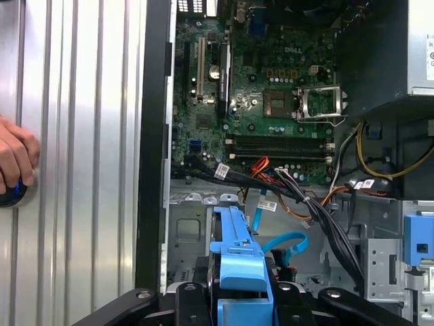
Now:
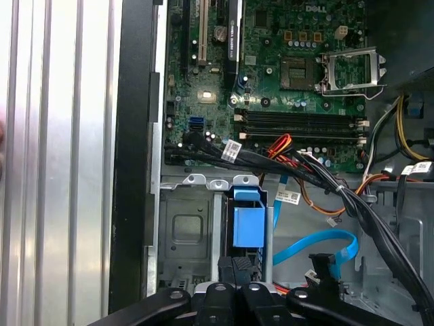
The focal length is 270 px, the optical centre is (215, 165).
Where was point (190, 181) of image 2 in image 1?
[190, 198]
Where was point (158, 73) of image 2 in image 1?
[167, 124]
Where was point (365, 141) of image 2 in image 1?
[330, 160]
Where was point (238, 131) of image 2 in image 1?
[228, 152]
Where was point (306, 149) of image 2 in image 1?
[283, 166]
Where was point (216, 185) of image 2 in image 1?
[208, 201]
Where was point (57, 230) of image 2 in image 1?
[83, 231]
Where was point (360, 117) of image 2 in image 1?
[328, 139]
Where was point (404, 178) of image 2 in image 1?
[355, 192]
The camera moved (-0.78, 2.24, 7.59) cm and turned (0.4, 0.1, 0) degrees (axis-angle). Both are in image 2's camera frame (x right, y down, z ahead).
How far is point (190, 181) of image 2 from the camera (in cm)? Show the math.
In image 1: (190, 198)
Lens distortion: small
With the camera's turn undone = (190, 198) rotated by (-0.4, -0.1, 0) degrees = (190, 200)
Disparity in y = 200 - 181 = 19 px
Pixels from centre = 200 - 165 = 35 px
Depth = (focal length * move down - pixels from centre * move ahead) / disparity = (270 * 2.24 - 35 * 7.59) / 19 = (604.8 - 265.65) / 19 = 339.15 / 19 = 17.8 cm
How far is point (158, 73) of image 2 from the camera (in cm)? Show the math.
In image 1: (167, 124)
Lens distortion: small
With the camera's turn undone = (167, 124) rotated by (-0.4, -0.1, 0) degrees = (167, 126)
Disparity in y = 126 - 73 = 53 px
Pixels from centre = 126 - 165 = -39 px
Depth = (focal length * move down - pixels from centre * move ahead) / disparity = (270 * 2.24 - (-39) * 7.59) / 53 = (604.8 - (-296.01)) / 53 = 900.81 / 53 = 17.0 cm
